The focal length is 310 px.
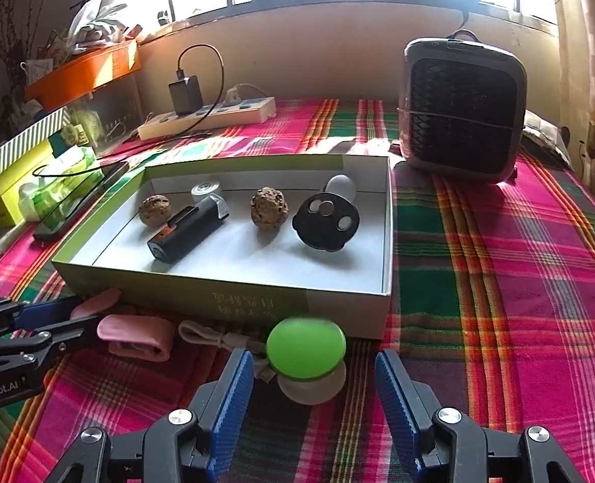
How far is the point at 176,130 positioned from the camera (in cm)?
49.1

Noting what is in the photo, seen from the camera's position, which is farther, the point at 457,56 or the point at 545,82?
the point at 545,82

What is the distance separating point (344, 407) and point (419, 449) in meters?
0.071

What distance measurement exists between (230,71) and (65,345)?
0.600m

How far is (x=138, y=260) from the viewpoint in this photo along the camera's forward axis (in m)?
0.228

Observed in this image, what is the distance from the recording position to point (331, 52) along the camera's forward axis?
509 millimetres

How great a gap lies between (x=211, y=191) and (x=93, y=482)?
0.775 feet

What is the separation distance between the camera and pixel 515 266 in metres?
0.178

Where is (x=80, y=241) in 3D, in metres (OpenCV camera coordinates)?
(-0.182, -0.006, 0.217)

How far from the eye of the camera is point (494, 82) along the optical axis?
19.6cm

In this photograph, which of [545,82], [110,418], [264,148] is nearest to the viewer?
[110,418]

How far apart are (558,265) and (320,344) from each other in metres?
0.193

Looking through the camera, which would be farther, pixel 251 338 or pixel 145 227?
pixel 145 227

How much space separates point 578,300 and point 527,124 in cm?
28.5

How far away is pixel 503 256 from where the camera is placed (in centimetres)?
18.7

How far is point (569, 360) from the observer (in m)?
0.117

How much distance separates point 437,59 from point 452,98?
3.7 centimetres

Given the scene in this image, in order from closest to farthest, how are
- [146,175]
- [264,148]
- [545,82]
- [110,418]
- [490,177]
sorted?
[110,418] < [490,177] < [146,175] < [264,148] < [545,82]

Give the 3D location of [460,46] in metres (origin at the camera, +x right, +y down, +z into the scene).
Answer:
(0.132, -0.170, 0.199)

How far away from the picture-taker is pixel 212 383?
0.091 m

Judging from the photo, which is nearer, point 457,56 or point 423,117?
point 457,56

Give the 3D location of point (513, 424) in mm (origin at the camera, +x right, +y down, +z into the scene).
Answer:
(102, 84, 102)

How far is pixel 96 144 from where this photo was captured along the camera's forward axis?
53.6 cm
